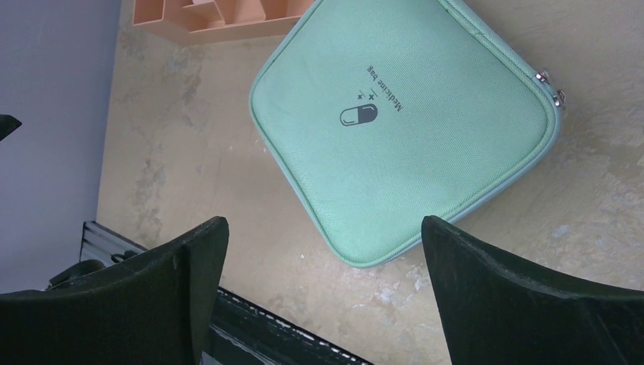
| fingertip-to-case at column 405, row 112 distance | 17 centimetres |
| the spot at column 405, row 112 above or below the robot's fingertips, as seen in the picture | above |
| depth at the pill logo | 31 centimetres |
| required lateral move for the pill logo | right |
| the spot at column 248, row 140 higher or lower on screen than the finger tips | higher |
